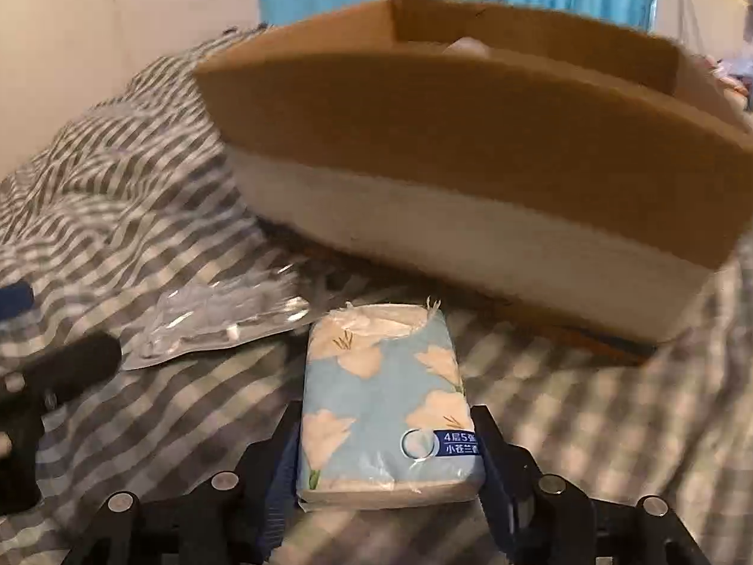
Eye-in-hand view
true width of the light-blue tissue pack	5 centimeters
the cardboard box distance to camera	8 centimeters
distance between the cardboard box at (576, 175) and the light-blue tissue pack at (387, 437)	9 centimeters
